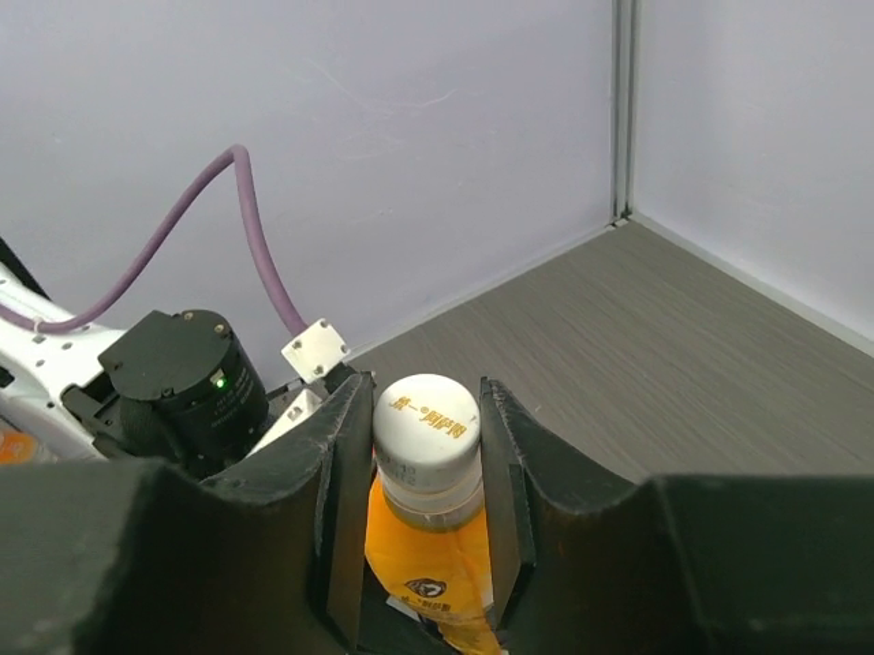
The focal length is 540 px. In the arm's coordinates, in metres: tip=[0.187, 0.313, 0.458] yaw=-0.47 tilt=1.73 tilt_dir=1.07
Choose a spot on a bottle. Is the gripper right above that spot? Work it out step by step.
Bottle: at (426, 545)
Going straight down, the gripper lands at: (429, 391)
Offset right in the picture ≈ -0.008 m
Offset up in the picture ≈ -0.024 m
Picture right, in the arm's axes = (cos(yaw), sin(yaw)) = (cos(-0.47), sin(-0.47)) = (0.892, -0.453)
Picture up, in the arm's axes = (-sin(yaw), cos(yaw)) = (0.453, 0.892)
Move = offset right × picture right + offset up × picture up = -0.008 × (0.892, -0.453) + (-0.024) × (0.453, 0.892) = (-0.018, -0.018) m
Goal = tip + move = (0.187, 0.313) + (-0.018, -0.018) = (0.169, 0.295) m
Length of the move = √((-0.018)² + (-0.018)²) = 0.025 m
Lined up (within 0.02 m)? 0.025 ≥ 0.02, so no
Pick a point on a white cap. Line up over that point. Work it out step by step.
White cap: at (426, 415)
Going straight down, the gripper lands at: (429, 391)
Offset right in the picture ≈ 0.002 m
Offset up in the picture ≈ -0.015 m
Picture right, in the arm's axes = (cos(yaw), sin(yaw)) = (cos(-0.47), sin(-0.47)) = (0.892, -0.453)
Picture up, in the arm's axes = (-sin(yaw), cos(yaw)) = (0.453, 0.892)
Move = offset right × picture right + offset up × picture up = 0.002 × (0.892, -0.453) + (-0.015) × (0.453, 0.892) = (-0.005, -0.014) m
Goal = tip + move = (0.187, 0.313) + (-0.005, -0.014) = (0.182, 0.299) m
Length of the move = √((-0.005)² + (-0.014)²) = 0.015 m
Already lined up (within 0.02 m)? 0.015 < 0.02, so yes
